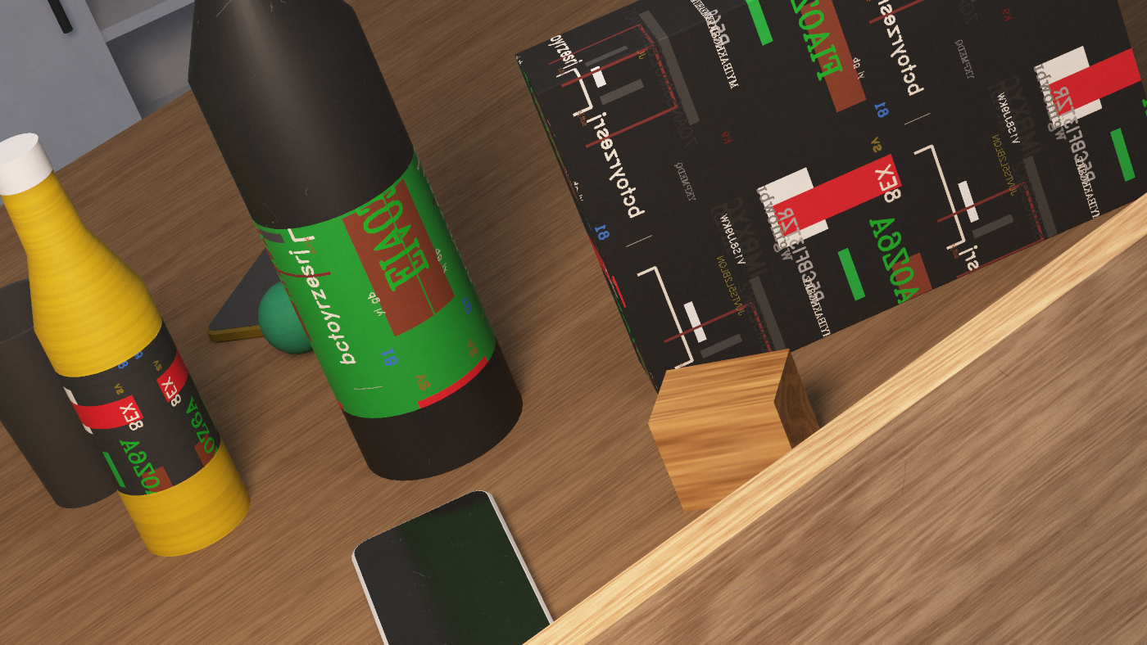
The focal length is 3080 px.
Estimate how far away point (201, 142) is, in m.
2.04
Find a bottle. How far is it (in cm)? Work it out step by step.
Location: (120, 367)
Opposite edges: (6, 140), (208, 545)
Size in pixels = sqrt((208 - 6)**2 + (545 - 140)**2) = 453 px
True size ~ 23.6 cm
Distance from the camera = focal length * true size / size in pixels = 3080 * 23.6 / 453 = 160.5 cm
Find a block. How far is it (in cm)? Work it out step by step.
Location: (728, 423)
Opposite edges: (659, 450), (806, 394)
Size in pixels = sqrt((806 - 659)**2 + (450 - 394)**2) = 157 px
True size ~ 7.5 cm
Distance from the camera = focal length * true size / size in pixels = 3080 * 7.5 / 157 = 147.1 cm
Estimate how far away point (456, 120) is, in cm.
192.6
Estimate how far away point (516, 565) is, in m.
1.45
